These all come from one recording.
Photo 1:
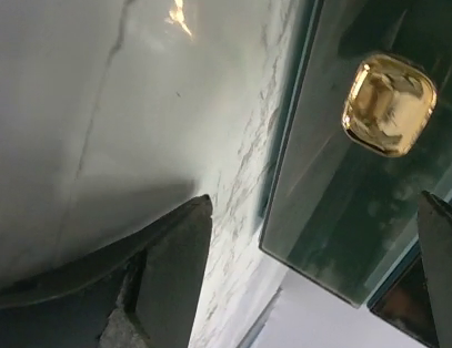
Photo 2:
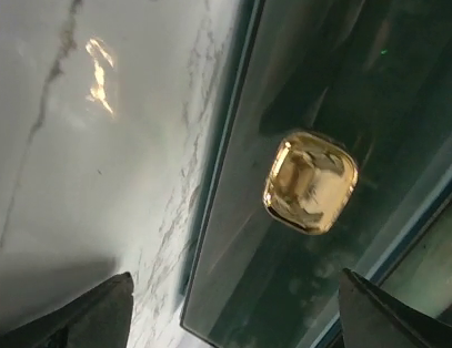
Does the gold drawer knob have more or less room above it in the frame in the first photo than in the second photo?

less

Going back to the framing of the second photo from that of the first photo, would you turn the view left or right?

right

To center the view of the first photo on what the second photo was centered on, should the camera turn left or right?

right

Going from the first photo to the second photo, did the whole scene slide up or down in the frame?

down

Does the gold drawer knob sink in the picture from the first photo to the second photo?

yes

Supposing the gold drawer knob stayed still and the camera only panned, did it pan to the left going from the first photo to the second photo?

no

